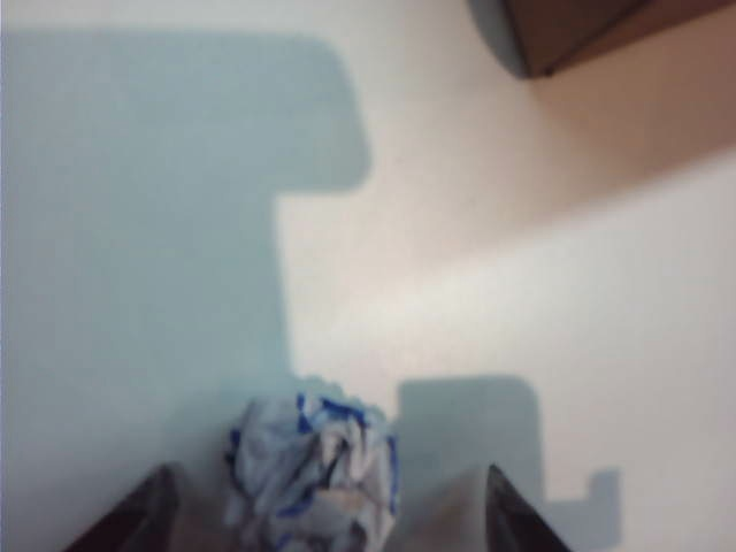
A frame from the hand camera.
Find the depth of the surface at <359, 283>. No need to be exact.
About 11 cm
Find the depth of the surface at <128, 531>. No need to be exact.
About 8 cm
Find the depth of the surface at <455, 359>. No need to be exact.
About 11 cm
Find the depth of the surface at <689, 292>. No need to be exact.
About 11 cm
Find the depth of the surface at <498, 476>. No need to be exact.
About 9 cm
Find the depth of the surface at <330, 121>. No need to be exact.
About 10 cm
